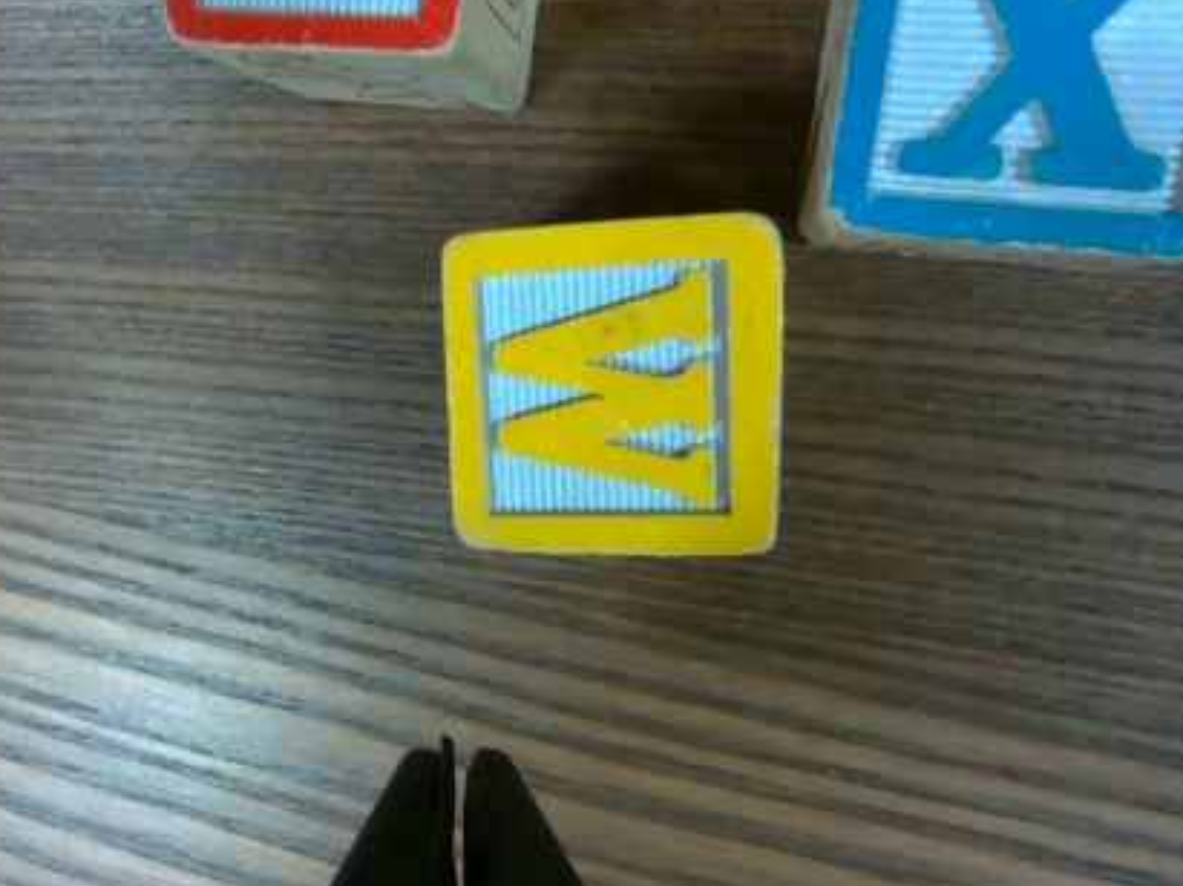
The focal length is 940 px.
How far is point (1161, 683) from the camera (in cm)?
10.2
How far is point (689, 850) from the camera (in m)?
0.122
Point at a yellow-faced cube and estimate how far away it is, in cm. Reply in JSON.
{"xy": [617, 320], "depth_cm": 8.2}
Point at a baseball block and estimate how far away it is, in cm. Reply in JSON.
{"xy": [387, 21], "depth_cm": 8.2}
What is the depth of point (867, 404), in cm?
10.6
